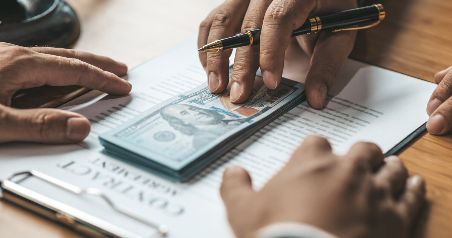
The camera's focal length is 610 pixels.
Depth comparison of the spot at (92, 176) and the black pen near (310, 27): the farther is the black pen near (310, 27).
The distance between the camera and the banknote near (196, 125) comes out to 15.9 inches.
From where the picture was taken, the spot at (130, 93) is about 17.9 inches away.
The range from the camera to the spot at (183, 64) is 19.6 inches.
The image puts the spot at (67, 194) at a depth of 14.1 inches.
